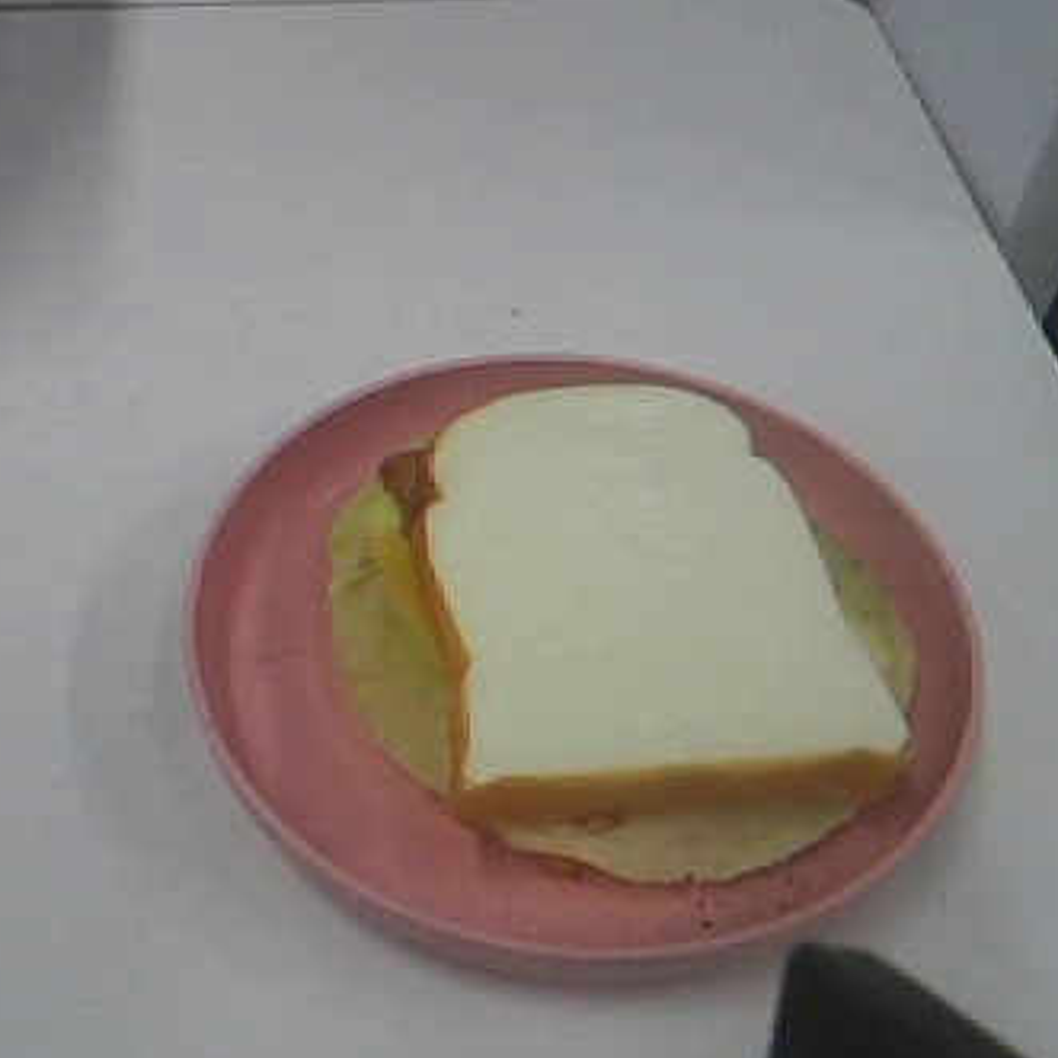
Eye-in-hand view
Tell me the width of the pink plate in the real world. Answer: Roughly 20.8 centimeters
